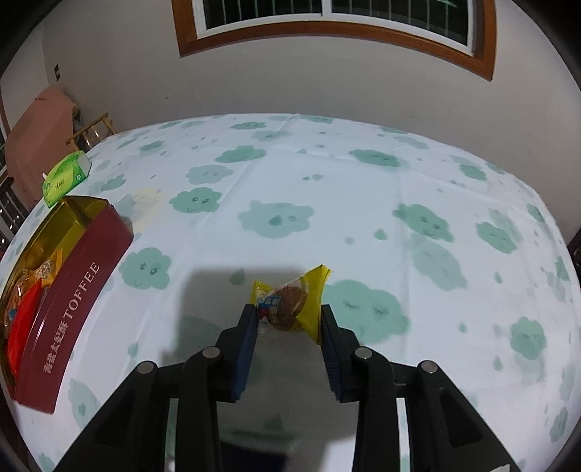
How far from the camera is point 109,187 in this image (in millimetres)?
274

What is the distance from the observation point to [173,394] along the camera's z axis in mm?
61

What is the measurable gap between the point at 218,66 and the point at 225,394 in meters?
1.272

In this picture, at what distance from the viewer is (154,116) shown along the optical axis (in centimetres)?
109.6

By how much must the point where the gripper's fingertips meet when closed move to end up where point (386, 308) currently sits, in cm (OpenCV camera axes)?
(6.8, 0.2, 1.0)

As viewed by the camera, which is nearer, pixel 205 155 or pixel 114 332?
pixel 114 332

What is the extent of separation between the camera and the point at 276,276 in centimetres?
16.0

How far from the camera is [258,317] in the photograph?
109 millimetres

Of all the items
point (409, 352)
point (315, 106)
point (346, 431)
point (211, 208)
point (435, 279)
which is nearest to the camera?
point (346, 431)

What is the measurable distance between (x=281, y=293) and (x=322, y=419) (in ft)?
0.257

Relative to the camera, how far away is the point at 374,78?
68.3 centimetres

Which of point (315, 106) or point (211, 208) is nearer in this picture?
point (211, 208)

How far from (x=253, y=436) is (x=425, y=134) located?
1162 millimetres

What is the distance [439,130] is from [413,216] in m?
0.962

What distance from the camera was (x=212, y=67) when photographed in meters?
0.807

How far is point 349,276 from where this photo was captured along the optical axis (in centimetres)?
15.6

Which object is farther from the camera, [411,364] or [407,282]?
[407,282]

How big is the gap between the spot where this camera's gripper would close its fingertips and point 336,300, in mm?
37

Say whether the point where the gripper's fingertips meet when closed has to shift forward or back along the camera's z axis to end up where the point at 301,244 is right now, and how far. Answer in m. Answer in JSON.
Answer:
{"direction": "forward", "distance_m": 0.047}

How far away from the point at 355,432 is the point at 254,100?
1212 mm

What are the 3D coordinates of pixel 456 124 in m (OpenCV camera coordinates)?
(0.784, -0.585, 0.675)

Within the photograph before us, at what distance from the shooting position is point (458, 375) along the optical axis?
0.100m

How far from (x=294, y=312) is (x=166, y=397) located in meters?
0.069

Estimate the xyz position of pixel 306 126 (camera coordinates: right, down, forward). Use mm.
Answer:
(34, -209, 330)

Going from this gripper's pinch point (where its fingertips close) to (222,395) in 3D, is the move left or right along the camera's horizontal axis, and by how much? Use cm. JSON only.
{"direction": "left", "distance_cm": 2.3}

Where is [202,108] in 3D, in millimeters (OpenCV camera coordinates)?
(-471, -809, 1011)

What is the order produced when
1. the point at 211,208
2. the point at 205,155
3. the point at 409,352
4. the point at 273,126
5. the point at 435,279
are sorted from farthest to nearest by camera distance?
the point at 273,126
the point at 205,155
the point at 211,208
the point at 435,279
the point at 409,352
